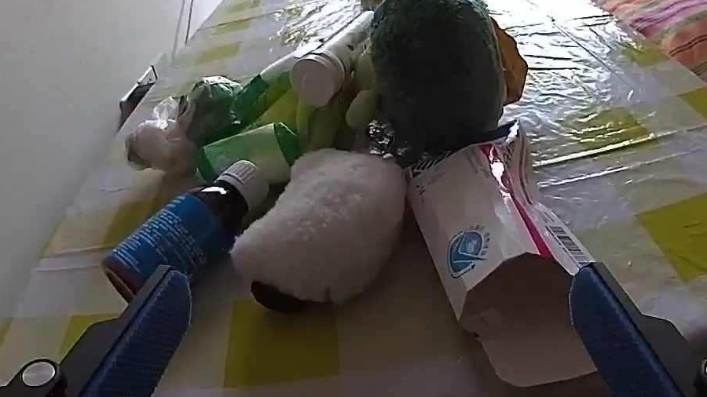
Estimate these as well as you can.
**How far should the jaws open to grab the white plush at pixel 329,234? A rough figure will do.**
0.06 meters

